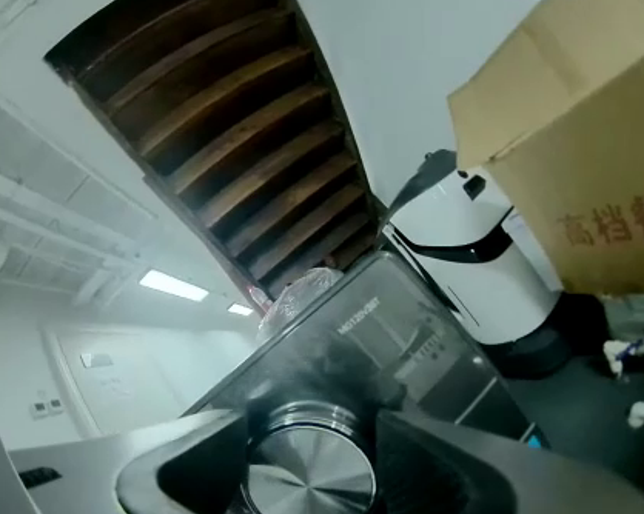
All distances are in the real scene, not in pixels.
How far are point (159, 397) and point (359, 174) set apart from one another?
2486mm

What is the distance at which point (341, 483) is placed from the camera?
2.41 inches

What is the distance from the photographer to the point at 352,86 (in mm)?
1360

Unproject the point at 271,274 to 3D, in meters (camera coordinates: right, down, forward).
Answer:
(-0.409, 0.139, 1.867)

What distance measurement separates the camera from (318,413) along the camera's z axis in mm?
80

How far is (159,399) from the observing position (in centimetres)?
144.7

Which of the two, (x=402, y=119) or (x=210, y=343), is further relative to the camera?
(x=210, y=343)

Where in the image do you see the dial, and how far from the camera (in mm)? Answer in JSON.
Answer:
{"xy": [308, 485], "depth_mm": 62}

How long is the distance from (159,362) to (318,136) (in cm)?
243.3

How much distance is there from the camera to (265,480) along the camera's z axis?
0.06 m

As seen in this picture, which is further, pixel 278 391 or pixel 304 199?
pixel 304 199

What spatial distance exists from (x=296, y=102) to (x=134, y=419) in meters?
2.39

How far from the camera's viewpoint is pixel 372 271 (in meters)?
0.12

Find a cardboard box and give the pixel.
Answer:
[613,173]

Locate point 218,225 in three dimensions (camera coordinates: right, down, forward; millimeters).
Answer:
(-645, -213, 1390)

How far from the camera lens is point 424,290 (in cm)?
11.1

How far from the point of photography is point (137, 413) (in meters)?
1.15

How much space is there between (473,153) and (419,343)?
1.774 feet

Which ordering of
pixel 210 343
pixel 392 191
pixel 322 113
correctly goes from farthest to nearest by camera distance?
pixel 210 343 → pixel 392 191 → pixel 322 113
